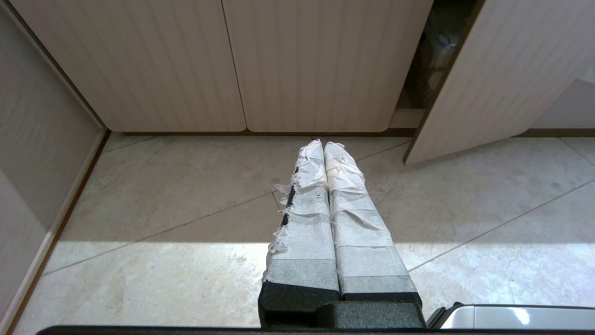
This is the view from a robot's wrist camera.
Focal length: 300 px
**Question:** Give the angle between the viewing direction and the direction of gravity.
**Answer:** 36°.

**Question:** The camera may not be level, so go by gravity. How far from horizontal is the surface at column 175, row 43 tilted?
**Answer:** 88°.

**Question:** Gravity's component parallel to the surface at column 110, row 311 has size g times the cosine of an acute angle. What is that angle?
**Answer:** 90°.

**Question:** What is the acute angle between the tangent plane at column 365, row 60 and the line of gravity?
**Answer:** 3°.

